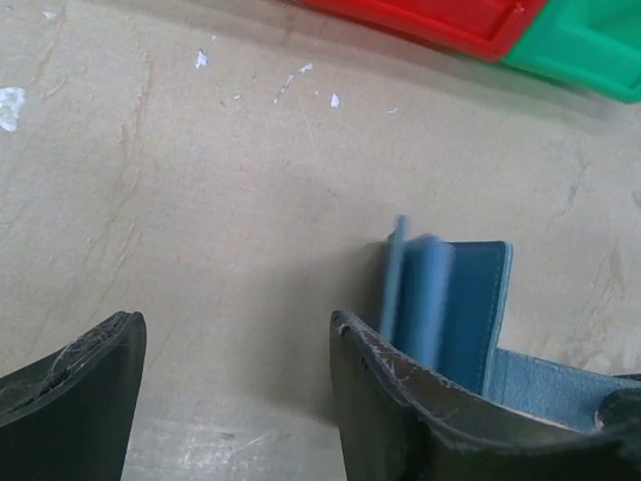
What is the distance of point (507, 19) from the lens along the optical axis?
26.3cm

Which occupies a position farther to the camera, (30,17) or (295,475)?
(295,475)

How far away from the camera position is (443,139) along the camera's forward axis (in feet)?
0.980

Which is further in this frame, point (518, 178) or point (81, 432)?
point (518, 178)

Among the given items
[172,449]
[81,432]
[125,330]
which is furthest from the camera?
[172,449]

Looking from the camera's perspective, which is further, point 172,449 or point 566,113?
point 566,113

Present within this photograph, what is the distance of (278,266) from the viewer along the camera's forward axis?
0.241m

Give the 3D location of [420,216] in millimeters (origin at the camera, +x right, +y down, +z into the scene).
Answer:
(53, -13, 287)

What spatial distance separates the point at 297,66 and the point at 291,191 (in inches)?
2.44

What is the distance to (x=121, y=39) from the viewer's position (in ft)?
0.678

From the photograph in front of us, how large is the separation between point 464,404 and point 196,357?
0.515ft

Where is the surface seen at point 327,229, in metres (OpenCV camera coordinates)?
(0.003, -0.005, 0.256)

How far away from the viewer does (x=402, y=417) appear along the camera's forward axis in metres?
0.079

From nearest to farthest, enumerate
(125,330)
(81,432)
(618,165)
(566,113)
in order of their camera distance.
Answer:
(81,432), (125,330), (566,113), (618,165)

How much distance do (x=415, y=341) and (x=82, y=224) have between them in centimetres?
14.1

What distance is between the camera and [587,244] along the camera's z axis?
362 mm

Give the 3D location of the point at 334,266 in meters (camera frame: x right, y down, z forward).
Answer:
(0.006, 0.013, 0.258)

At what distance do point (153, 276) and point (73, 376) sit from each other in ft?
0.410

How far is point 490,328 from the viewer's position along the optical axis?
0.191 meters

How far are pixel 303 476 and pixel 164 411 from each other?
0.078 metres

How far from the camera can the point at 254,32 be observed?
0.240m

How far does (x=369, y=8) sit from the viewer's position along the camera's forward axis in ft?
0.767

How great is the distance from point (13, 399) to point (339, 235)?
194 mm
